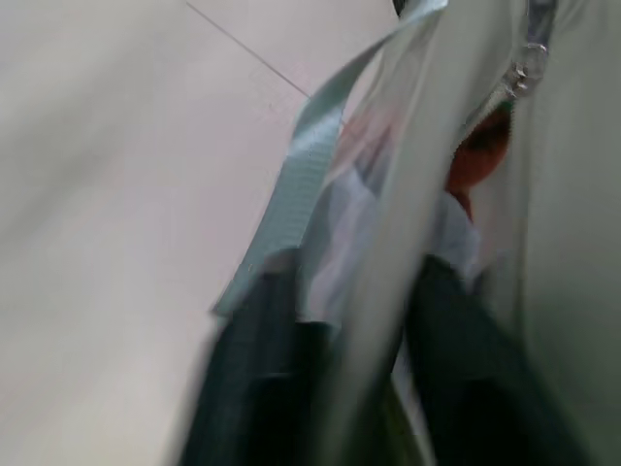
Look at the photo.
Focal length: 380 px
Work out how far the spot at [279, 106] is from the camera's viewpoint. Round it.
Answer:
11 inches
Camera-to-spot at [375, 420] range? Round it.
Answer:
3 inches
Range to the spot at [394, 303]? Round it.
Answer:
3 inches
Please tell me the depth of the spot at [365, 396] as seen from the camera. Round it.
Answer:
3 inches
